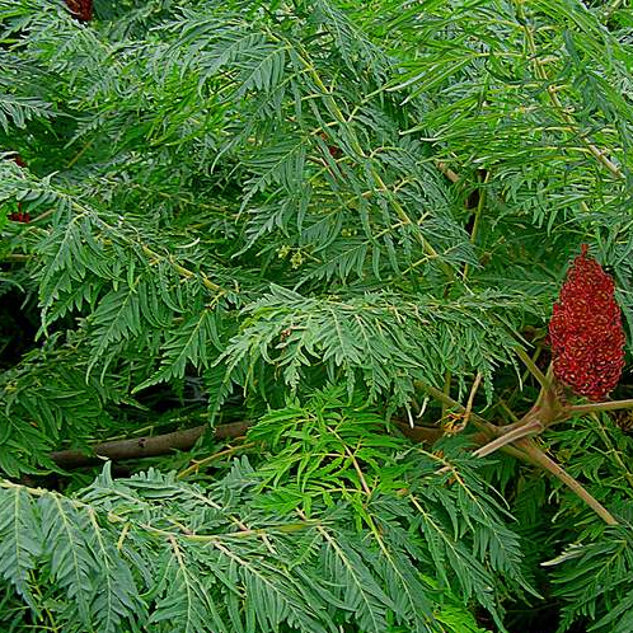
What's the distance from my viewpoint to the brown branch at (149, 446)? -> approximately 1.87 meters
Let's figure out how wide the red seed cone at (587, 331) is. -> approximately 0.07 meters
what length is the red seed cone at (587, 331) -> approximately 0.14 meters
